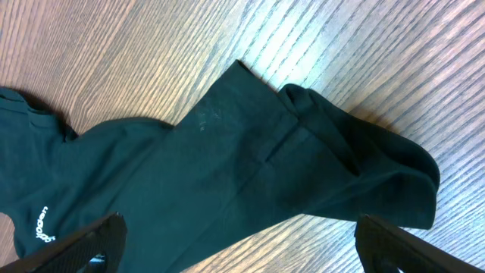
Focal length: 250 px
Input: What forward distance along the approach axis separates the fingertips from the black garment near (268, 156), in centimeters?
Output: 11.5 cm
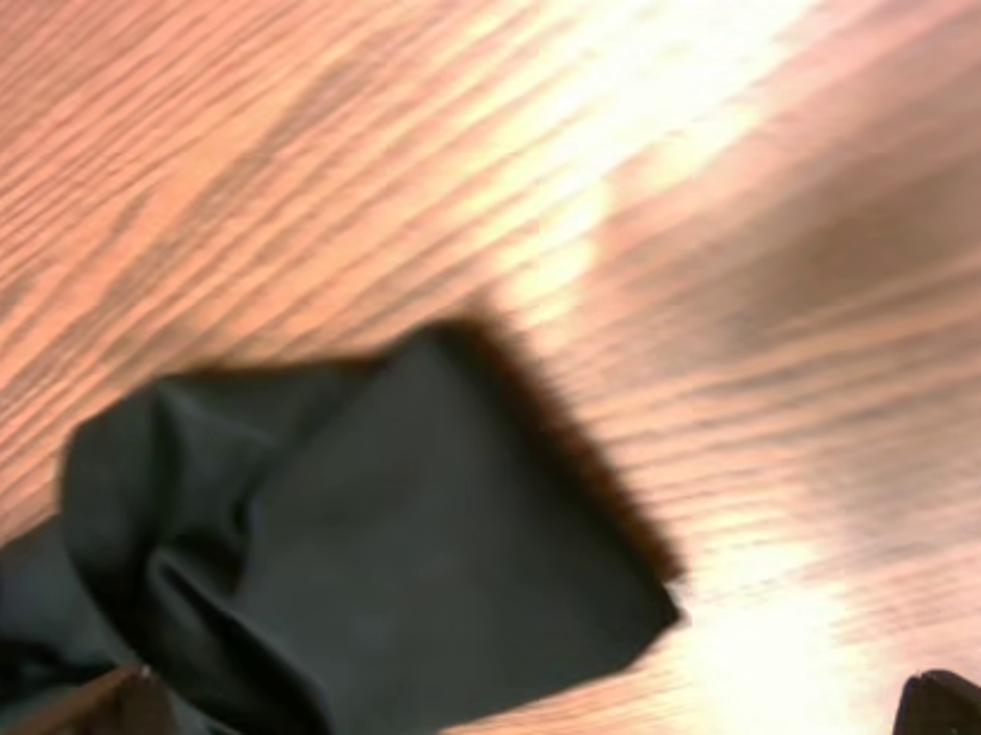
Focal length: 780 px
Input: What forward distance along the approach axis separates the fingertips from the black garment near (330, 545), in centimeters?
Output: 14.4 cm
